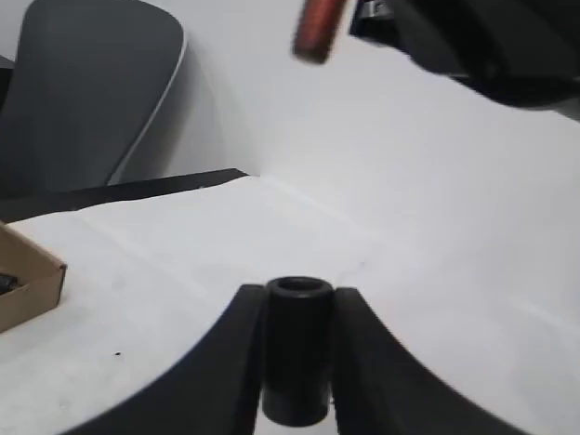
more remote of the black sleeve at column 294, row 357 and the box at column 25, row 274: The box
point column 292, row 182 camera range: 0.863 m
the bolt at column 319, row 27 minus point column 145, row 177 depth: -0.986 m
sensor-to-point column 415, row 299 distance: 0.589 m
